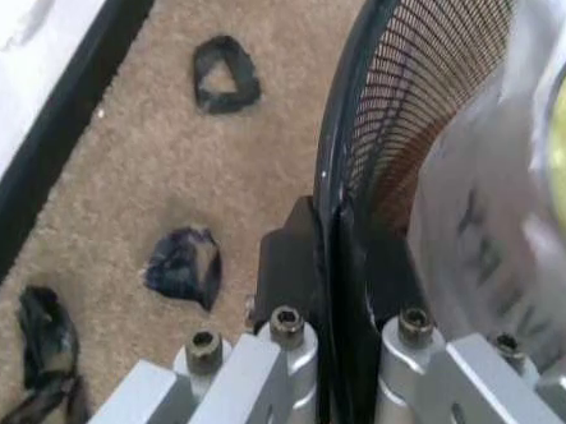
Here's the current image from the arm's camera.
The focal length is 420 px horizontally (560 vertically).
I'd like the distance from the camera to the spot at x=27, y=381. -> About 32.0 cm.
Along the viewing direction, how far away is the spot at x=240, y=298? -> 35.0 cm, roughly.
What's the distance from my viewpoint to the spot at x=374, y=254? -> Around 10.7 cm.
